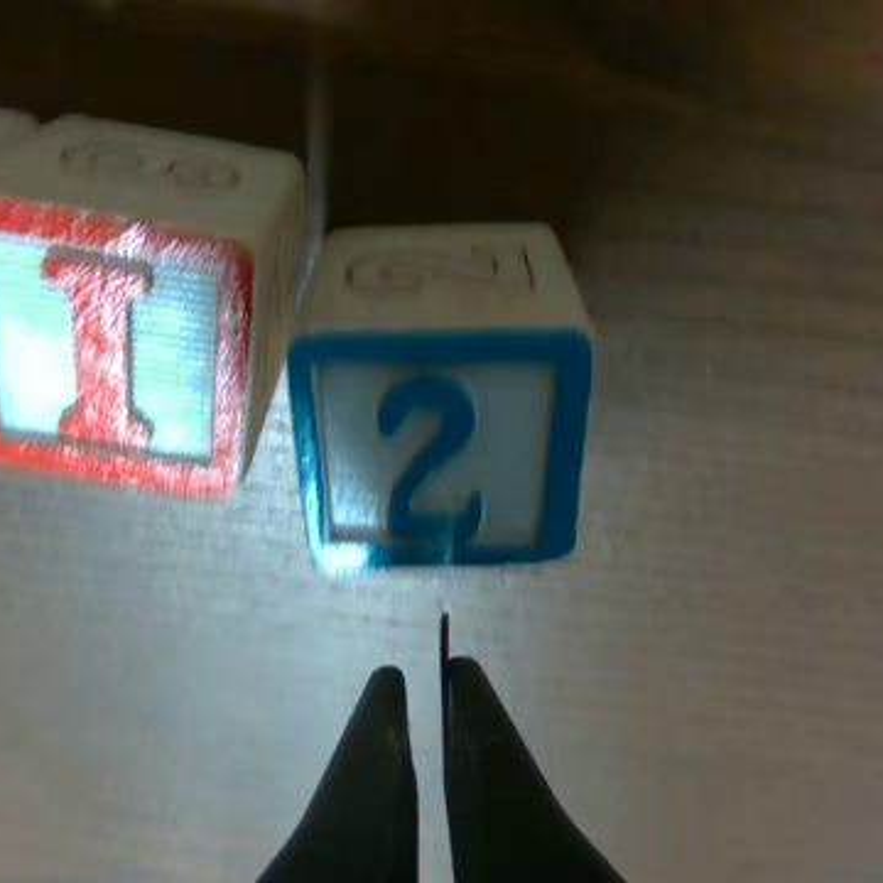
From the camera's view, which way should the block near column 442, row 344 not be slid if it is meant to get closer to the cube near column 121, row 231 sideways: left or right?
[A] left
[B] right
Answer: [B] right
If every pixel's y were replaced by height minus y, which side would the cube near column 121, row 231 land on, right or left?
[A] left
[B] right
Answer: [A] left
